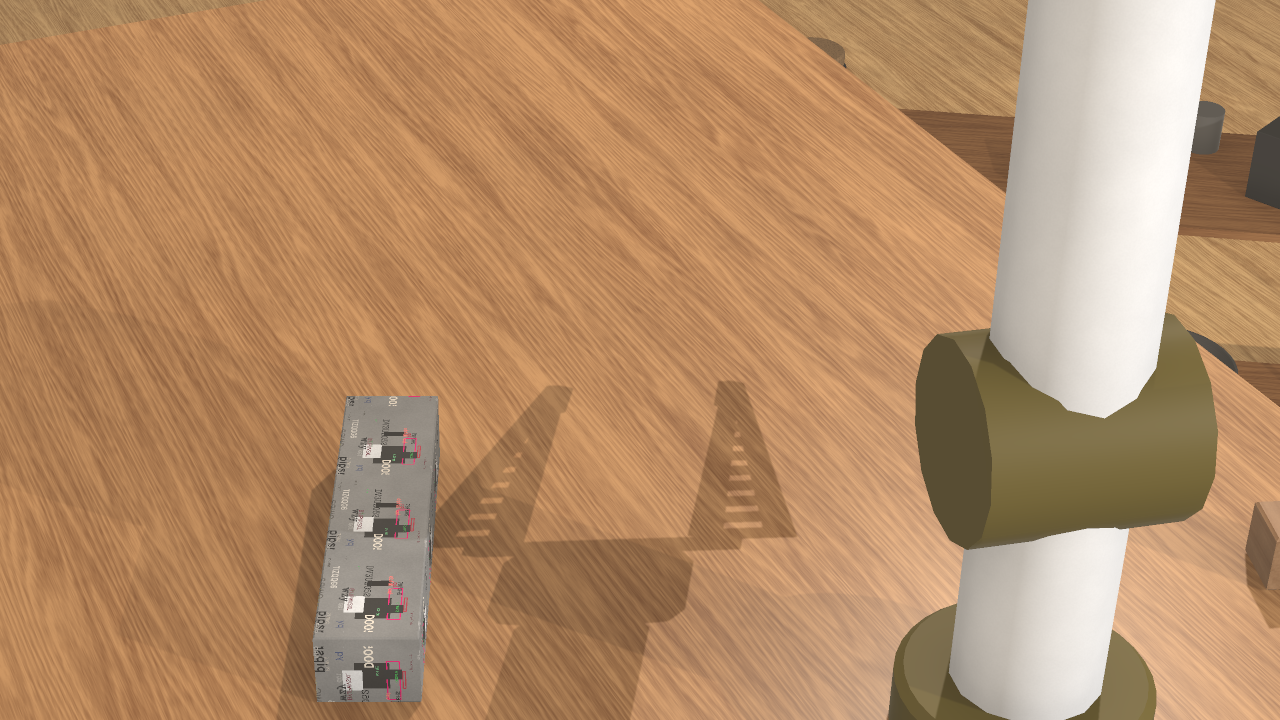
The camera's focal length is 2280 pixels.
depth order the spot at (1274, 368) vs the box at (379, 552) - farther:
the spot at (1274, 368)
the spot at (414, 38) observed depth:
159.1 centimetres
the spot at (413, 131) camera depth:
147.2 centimetres
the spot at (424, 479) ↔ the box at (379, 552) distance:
5.9 centimetres
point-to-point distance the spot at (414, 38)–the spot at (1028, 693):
80.6 centimetres
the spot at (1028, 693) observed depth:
94.5 centimetres
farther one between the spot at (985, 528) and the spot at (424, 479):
the spot at (424, 479)
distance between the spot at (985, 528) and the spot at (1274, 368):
204.0 centimetres
